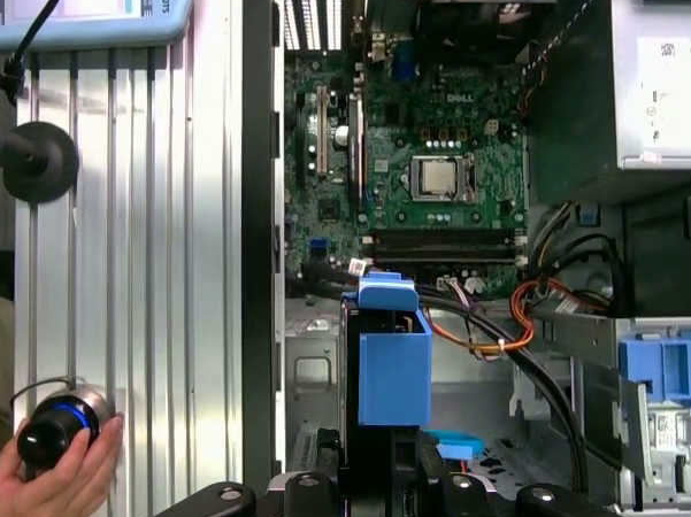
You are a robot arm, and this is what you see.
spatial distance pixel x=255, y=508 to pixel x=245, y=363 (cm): 19
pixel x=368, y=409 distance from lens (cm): 12
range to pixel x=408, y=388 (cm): 12
